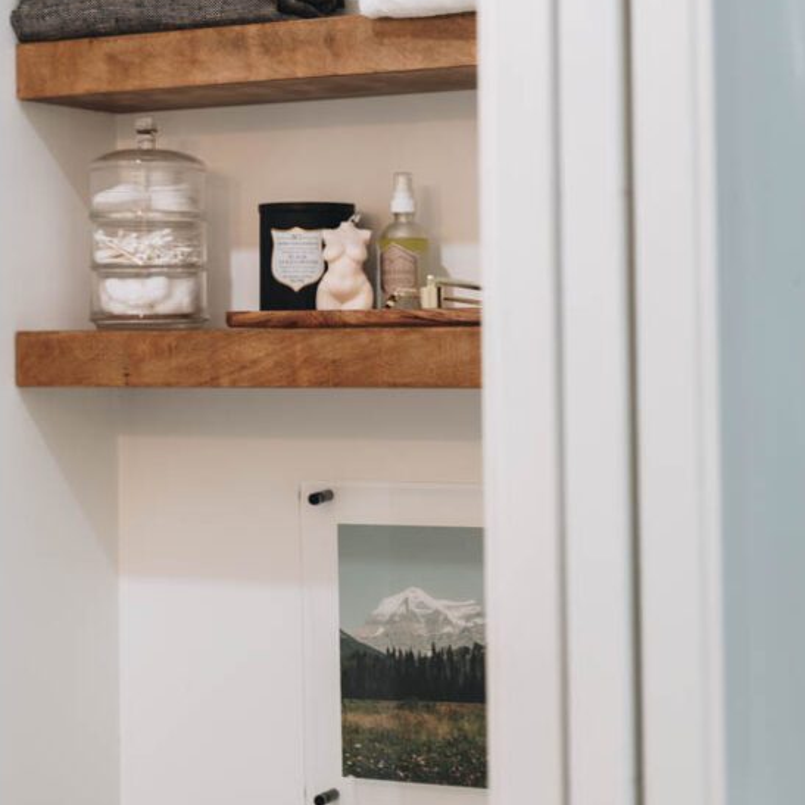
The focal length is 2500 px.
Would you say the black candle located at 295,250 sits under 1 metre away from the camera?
nope
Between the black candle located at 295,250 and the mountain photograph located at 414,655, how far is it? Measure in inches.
Close to 16.7 inches.
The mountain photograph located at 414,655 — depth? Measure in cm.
Around 250.7 centimetres.
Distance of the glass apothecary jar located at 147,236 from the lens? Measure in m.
Maybe 2.502 metres.
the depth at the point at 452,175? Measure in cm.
It's roughly 250.1 centimetres from the lens.
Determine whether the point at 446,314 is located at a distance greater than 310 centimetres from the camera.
nope
